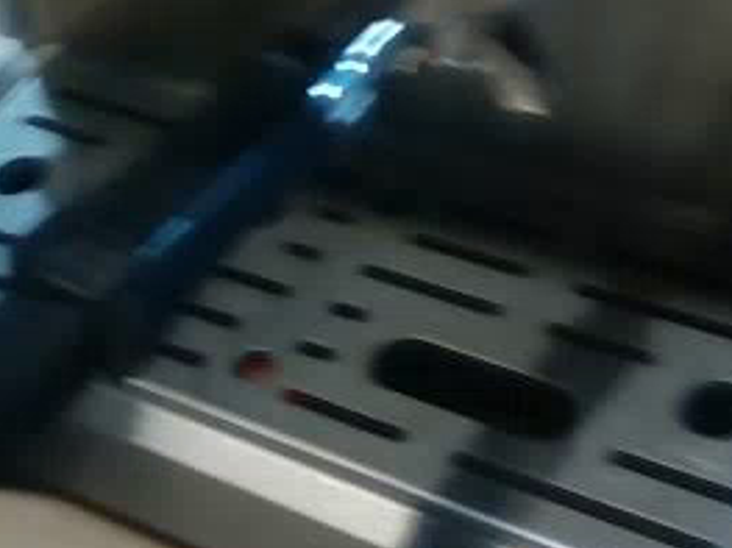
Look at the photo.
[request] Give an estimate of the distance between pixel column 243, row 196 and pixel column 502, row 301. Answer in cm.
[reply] Approx. 13.0 centimeters
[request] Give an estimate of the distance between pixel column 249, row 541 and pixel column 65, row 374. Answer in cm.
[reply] Approx. 13.4 centimeters
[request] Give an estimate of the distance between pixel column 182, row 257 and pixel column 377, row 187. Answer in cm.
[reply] Approx. 17.1 centimeters
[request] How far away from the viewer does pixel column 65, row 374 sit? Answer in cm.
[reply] Approx. 29.9 centimeters
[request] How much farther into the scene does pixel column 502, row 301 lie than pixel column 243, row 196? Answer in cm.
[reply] Approx. 11.4 centimeters
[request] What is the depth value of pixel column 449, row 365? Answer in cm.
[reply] Approx. 43.1 centimeters
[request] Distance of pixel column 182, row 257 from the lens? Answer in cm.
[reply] Approx. 31.6 centimeters
